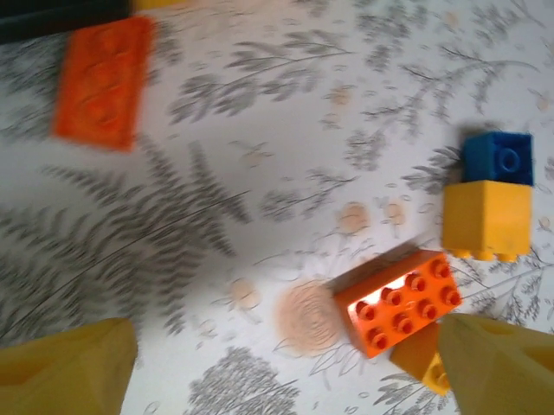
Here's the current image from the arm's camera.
Swinging the camera left or right: which one points it more away from the blue brick @ x=497, y=156?
Answer:
Left
If the image were rotated 180 degrees, which side would the blue brick @ x=497, y=156 be on, right or left?
Answer:
Left
Hooking the yellow brick @ x=487, y=213 and towing it leftward across the picture would take it which way, toward the centre or away from the centre?
Answer:
Toward the centre
